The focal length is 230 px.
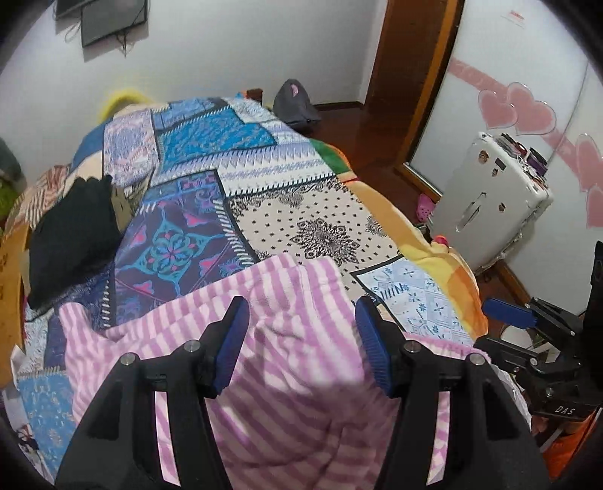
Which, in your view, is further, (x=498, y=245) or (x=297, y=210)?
(x=498, y=245)

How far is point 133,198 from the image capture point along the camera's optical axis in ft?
1.218

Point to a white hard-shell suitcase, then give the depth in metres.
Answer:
(494,200), 0.621 metres

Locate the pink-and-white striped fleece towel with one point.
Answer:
[286,339]

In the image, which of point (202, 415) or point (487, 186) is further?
point (487, 186)

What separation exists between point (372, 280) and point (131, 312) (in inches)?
12.29

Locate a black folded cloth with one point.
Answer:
[72,234]

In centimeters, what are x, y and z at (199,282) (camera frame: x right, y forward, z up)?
(-12.1, 25.0, -4.5)

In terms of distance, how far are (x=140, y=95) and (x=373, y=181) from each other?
5.108 feet

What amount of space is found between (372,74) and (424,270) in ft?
7.204

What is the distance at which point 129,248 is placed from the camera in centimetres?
26.9

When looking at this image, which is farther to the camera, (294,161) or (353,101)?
(353,101)

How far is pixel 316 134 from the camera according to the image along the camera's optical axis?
1581 mm

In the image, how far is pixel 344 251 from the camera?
0.335 metres

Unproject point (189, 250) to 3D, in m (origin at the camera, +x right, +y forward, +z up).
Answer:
(-0.156, 0.293, -0.010)

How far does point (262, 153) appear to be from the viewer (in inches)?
17.27

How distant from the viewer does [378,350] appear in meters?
0.082

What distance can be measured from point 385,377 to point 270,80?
6.144ft

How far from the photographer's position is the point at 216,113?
53.4cm

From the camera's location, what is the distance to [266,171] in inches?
16.62
